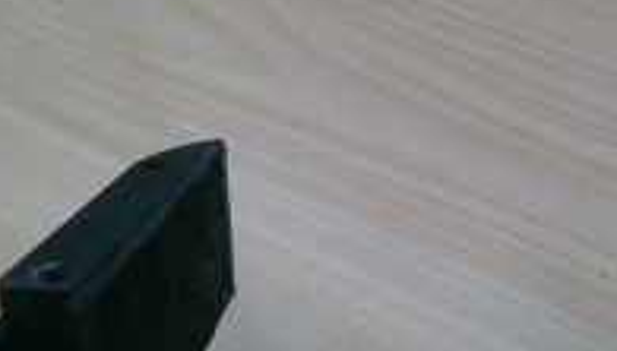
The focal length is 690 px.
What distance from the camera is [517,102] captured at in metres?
0.18

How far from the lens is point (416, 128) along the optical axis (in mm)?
175

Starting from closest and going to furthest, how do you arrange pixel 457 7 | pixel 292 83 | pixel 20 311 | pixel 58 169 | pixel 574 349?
pixel 20 311, pixel 574 349, pixel 58 169, pixel 292 83, pixel 457 7

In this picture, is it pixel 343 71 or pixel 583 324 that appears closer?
pixel 583 324

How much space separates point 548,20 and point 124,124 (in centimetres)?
13.1

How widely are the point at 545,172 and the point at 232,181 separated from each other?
0.08 meters

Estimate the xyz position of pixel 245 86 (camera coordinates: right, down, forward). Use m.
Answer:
(-0.016, -0.024, 0.185)

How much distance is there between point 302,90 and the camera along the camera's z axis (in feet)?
0.60

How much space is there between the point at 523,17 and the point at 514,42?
15 mm

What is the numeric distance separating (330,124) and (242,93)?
2.5 cm

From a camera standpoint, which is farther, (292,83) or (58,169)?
(292,83)

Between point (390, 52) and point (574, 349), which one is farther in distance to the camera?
point (390, 52)

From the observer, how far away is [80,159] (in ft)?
0.55

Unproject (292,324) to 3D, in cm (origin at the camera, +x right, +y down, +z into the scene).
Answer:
(-0.2, 2.9, 13.7)

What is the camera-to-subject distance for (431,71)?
19.1cm

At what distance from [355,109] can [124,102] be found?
5.7 centimetres

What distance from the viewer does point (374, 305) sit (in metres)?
0.14

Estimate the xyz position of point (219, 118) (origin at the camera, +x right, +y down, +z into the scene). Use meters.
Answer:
(-0.021, -0.014, 0.177)

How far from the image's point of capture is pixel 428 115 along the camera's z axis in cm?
17.9

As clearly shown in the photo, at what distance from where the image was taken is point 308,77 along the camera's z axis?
0.19 meters

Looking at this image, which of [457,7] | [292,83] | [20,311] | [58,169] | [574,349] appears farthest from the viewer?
[457,7]

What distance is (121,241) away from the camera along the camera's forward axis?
0.07 metres
